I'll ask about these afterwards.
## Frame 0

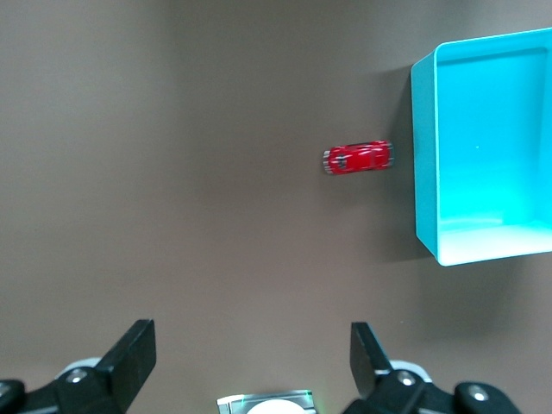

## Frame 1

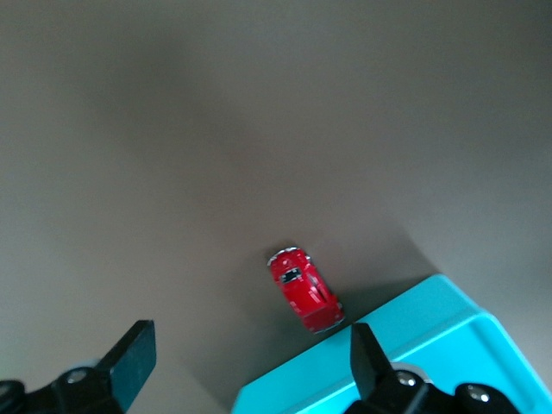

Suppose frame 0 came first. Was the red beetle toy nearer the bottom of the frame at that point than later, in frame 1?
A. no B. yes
A

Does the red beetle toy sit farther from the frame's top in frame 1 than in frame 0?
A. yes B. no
A

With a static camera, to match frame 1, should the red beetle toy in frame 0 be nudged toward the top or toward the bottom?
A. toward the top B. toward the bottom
B

